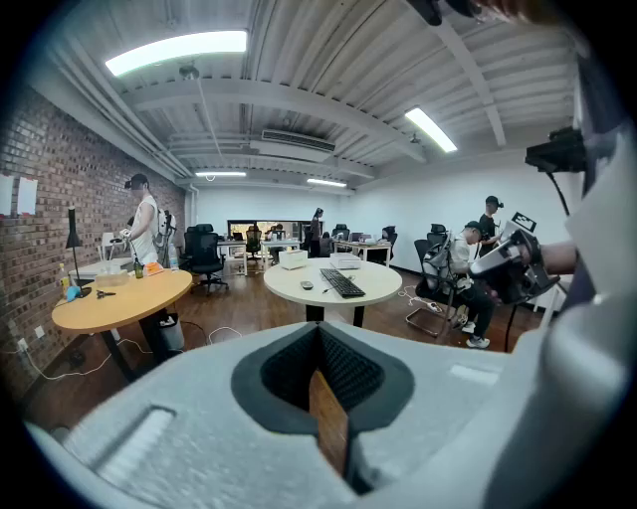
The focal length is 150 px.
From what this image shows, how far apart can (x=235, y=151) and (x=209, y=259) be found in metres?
2.27

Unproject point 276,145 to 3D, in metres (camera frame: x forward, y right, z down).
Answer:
(2.414, -0.757, -1.951)

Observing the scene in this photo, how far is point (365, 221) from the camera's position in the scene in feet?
15.88

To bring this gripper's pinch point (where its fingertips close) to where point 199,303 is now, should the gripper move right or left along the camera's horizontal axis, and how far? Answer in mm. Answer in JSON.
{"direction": "left", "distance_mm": 1724}

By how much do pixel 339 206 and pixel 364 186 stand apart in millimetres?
1435

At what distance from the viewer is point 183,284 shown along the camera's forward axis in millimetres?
718

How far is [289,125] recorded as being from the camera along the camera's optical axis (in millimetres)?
2251

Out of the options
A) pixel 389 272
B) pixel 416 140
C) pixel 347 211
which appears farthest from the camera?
pixel 347 211

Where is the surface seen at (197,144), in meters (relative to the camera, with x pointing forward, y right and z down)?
(2.055, -2.280, -2.026)

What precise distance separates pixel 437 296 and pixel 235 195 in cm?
541.5

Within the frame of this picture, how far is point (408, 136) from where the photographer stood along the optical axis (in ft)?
7.49

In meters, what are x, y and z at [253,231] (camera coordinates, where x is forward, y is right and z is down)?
(4.622, -2.055, -0.623)

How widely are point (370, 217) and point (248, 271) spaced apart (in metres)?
3.96

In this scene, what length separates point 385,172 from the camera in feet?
12.43

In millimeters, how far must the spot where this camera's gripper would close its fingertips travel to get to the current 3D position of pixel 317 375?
1256

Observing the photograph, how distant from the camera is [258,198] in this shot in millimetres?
4663

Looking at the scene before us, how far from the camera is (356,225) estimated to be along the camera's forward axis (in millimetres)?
5280

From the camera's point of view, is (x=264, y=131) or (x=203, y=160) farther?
(x=203, y=160)

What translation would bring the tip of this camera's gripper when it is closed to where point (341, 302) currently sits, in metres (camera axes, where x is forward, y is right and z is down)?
(0.526, 0.101, 0.178)

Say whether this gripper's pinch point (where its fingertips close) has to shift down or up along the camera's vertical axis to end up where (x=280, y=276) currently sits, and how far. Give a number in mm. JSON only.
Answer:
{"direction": "down", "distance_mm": 123}

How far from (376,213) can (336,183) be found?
1.52m

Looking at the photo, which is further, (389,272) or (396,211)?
(396,211)

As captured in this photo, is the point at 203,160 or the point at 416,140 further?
the point at 203,160

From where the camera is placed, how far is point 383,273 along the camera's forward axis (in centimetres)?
102.9

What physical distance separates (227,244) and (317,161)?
9.066 feet

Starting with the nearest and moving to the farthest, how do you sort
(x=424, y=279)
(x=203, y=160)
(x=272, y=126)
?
(x=424, y=279) → (x=272, y=126) → (x=203, y=160)

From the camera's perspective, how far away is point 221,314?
1.64 m
